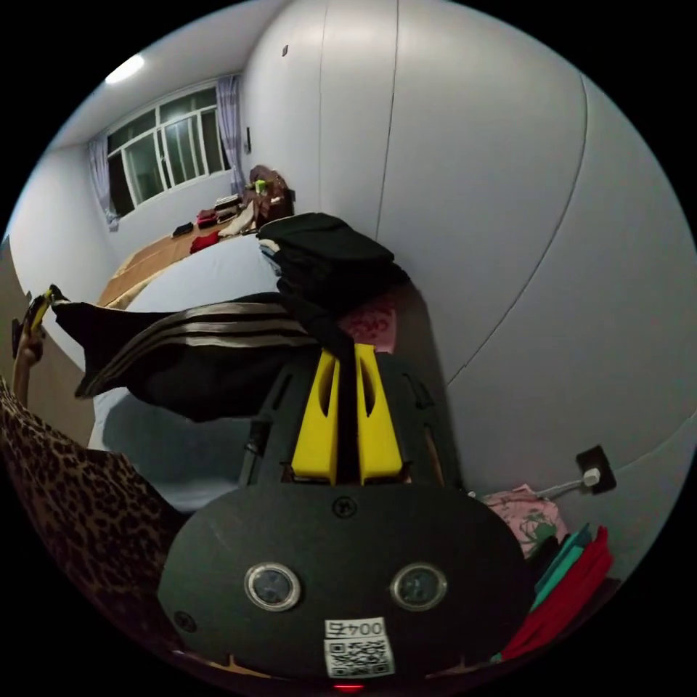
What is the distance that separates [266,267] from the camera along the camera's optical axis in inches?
36.46

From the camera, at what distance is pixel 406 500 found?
4.6cm

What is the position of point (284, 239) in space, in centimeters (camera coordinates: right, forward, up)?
(-30.5, 82.7, 52.8)

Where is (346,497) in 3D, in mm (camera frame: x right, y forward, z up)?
(-1, 48, -39)

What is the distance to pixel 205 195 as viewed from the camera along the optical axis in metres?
2.256

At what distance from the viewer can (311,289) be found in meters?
0.720

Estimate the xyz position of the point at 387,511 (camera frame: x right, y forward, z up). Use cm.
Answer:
(1.0, 4.4, -4.2)

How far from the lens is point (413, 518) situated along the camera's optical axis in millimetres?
43

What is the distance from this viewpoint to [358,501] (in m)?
0.047

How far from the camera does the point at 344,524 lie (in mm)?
42

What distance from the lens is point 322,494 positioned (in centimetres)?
4.8

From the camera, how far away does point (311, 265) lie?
2.420 ft
